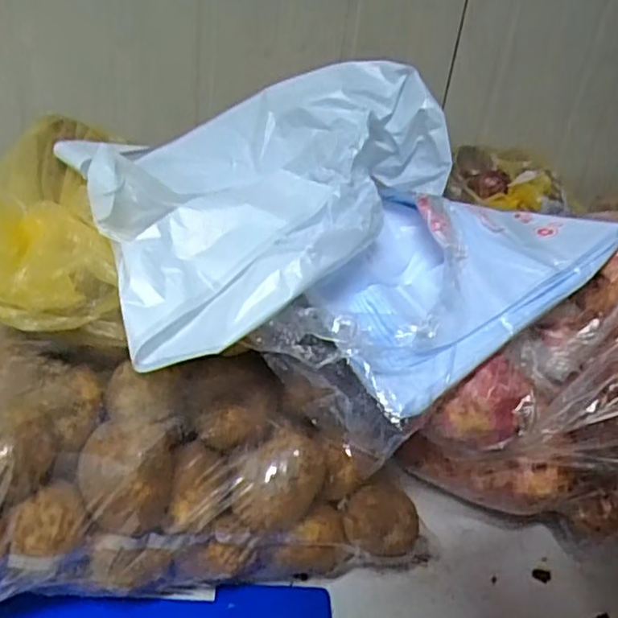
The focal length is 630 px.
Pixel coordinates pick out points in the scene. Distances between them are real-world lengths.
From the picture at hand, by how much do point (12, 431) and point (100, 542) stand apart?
8.6cm

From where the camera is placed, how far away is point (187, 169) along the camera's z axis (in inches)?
17.06

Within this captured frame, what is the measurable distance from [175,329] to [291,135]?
0.514 ft

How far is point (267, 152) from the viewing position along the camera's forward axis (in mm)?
427

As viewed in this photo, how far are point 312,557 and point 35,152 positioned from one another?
337 millimetres

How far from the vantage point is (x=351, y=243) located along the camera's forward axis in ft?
1.19

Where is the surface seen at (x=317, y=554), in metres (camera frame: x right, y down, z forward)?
(0.006, 0.162, 0.419)

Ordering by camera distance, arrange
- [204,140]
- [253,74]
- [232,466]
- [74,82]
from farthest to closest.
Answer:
[253,74], [74,82], [204,140], [232,466]

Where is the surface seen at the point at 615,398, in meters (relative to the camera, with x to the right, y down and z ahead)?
(0.202, 0.059, 0.417)

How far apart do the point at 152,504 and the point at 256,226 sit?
0.17 metres

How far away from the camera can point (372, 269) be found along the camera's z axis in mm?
426

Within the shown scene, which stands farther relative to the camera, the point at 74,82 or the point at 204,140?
the point at 74,82

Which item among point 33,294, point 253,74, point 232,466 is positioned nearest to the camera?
point 33,294

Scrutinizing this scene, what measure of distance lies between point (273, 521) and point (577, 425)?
208mm

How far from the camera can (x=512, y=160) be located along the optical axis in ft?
2.47

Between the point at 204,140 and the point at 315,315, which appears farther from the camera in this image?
the point at 204,140

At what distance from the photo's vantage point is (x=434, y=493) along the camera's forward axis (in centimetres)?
54.7

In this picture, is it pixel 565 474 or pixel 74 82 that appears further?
pixel 74 82

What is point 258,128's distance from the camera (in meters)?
0.43

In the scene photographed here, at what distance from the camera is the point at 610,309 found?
0.48 meters

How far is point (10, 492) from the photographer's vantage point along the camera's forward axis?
333 mm

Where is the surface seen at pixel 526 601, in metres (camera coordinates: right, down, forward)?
(0.164, 0.220, 0.477)

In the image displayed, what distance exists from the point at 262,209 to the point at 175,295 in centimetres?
7.3
